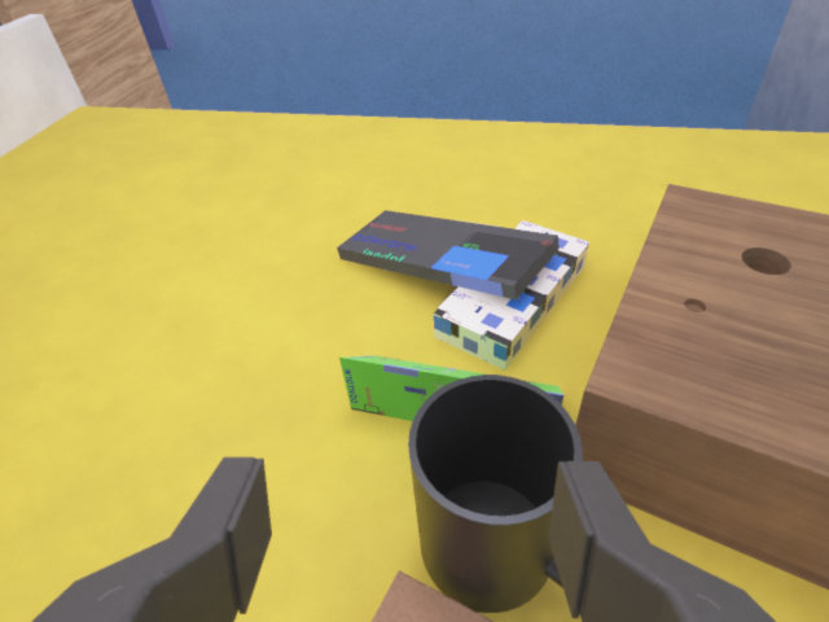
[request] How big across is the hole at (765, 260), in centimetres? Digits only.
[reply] 2.5
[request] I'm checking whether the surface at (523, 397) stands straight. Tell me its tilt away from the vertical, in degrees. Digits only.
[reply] 0
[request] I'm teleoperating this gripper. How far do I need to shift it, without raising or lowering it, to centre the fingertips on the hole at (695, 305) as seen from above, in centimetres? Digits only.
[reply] 20.9
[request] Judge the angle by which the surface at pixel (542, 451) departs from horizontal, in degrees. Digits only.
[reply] 90
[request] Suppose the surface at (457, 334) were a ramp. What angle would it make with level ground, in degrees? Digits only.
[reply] 90
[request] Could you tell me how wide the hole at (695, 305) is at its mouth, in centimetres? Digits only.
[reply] 1.1
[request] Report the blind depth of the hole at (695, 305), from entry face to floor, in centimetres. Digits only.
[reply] 0.4
